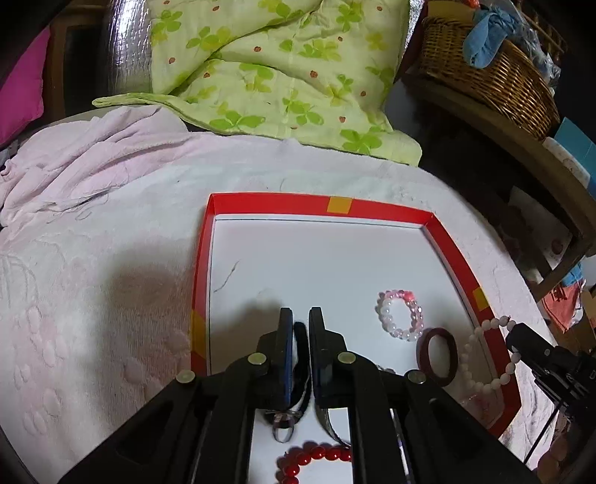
Input: distance camera pixel (225, 362)
[m]
Output: 0.127 m
Input: what depth is pixel (131, 126) at
[m]
Output: 0.233 m
Input: Assess if pixel (367, 232) is at a larger distance from the camera than pixel (190, 254).
Output: yes
Input: Say the depth of pixel (180, 91). [m]
Output: 0.456 m
Input: Who is nearer to the camera, pixel (130, 198) or pixel (355, 365)?
Output: pixel (355, 365)
Input: How far is pixel (180, 91) away from pixel (367, 232) in m?
Output: 0.638 m
Input: Kindly provide the distance between pixel (130, 198) and pixel (225, 362). [m]
Output: 0.233 m
